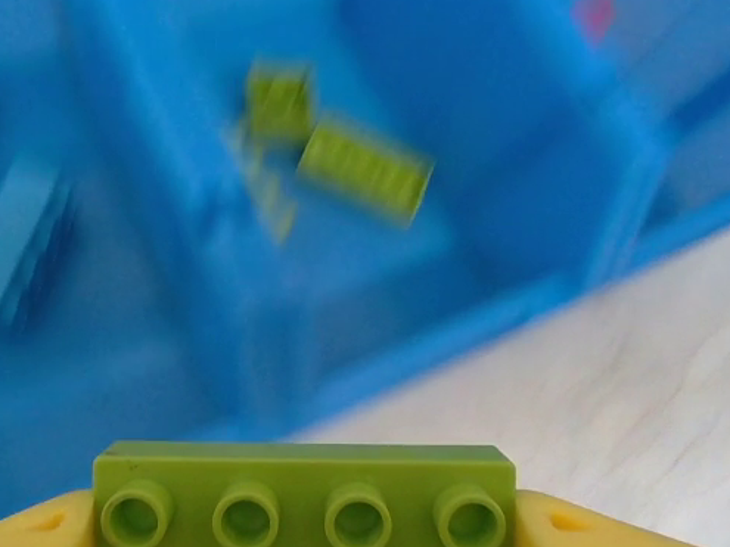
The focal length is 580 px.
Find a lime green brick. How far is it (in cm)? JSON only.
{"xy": [370, 171], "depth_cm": 29.2}
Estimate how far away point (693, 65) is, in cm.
31.7
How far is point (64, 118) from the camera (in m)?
0.27
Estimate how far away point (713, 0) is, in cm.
29.9
